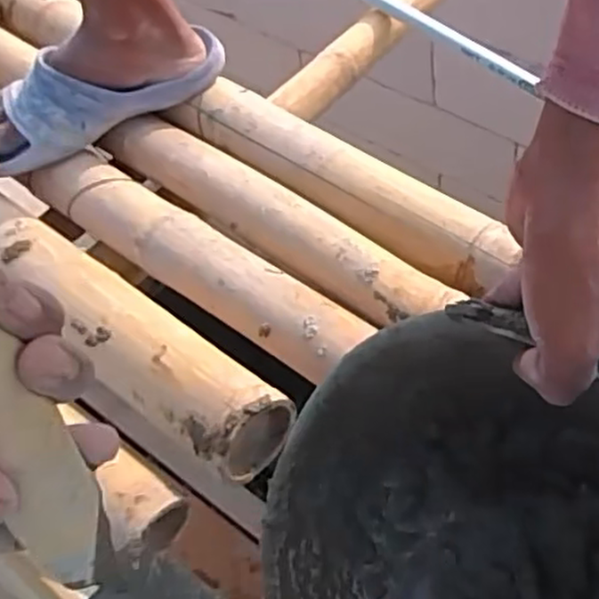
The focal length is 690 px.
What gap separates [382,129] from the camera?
147.3 centimetres

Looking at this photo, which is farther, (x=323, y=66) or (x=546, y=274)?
(x=323, y=66)

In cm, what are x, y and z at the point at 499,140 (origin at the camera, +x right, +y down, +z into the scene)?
(41.5, -32.9, 138.0)

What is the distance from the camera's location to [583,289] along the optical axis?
260 mm

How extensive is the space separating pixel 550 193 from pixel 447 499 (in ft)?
0.842

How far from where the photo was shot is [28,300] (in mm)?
243

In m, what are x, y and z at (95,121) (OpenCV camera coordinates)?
(-0.196, -0.177, 0.738)

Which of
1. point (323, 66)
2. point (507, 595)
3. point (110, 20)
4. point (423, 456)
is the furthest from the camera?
point (323, 66)

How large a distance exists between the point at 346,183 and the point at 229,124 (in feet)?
0.490

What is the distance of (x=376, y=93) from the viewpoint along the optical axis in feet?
4.814

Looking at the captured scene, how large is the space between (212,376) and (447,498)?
0.693 feet

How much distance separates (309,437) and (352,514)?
2.44 inches

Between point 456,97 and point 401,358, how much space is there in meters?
1.105

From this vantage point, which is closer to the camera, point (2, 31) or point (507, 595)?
point (507, 595)

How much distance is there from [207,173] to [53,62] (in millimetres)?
178

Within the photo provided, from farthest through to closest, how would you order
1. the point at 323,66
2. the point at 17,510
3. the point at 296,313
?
the point at 323,66, the point at 296,313, the point at 17,510

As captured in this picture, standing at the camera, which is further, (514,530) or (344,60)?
(344,60)

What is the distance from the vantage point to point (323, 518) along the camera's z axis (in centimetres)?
44.3

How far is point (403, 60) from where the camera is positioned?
1.380m

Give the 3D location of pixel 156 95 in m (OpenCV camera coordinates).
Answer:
(-0.141, -0.210, 0.753)

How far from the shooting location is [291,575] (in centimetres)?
42.6

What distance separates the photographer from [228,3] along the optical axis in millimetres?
1667

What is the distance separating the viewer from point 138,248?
0.687 m
